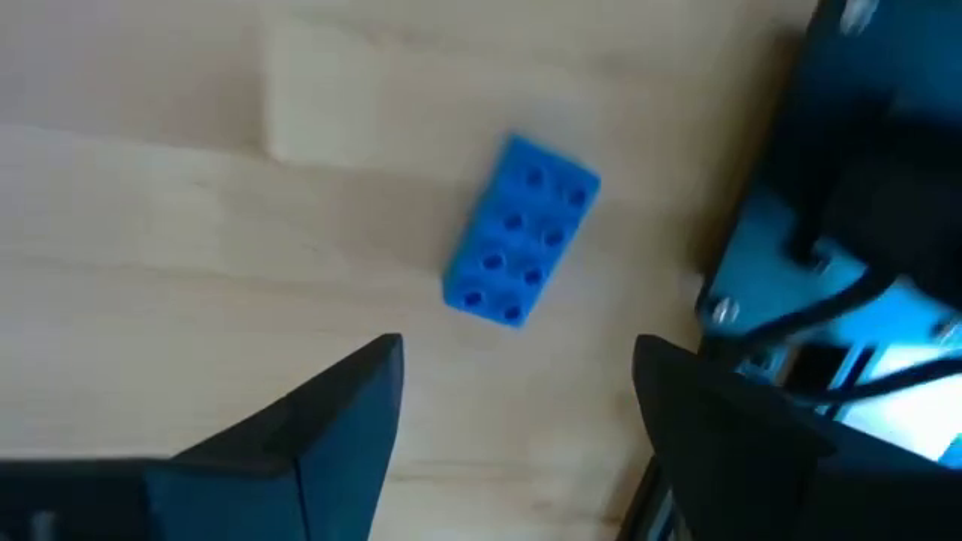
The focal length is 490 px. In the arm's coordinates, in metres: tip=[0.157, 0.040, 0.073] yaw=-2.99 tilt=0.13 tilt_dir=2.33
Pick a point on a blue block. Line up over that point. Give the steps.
Blue block: at (520, 230)
Where the gripper would land: (494, 220)
Gap right in the image: about 0.010 m
Gap up in the image: about -0.003 m
Image right, in the arm's axes = (cos(yaw), sin(yaw)) = (cos(-2.99), sin(-2.99)) = (-0.989, -0.151)
Image up, in the arm's axes = (-sin(yaw), cos(yaw)) = (0.151, -0.989)
Move = gap right * image right + gap up * image up = 0.010 * (-0.989, -0.151) + (-0.003) * (0.151, -0.989) = (-0.010, 0.001) m
New position = tip + move = (0.157, 0.040) + (-0.010, 0.001) = (0.147, 0.041) m
Length of the move = sqrt((-0.010)^2 + 0.001^2) = 0.010 m
Already lined up (within 0.02 m)? 0.010 < 0.02, so yes
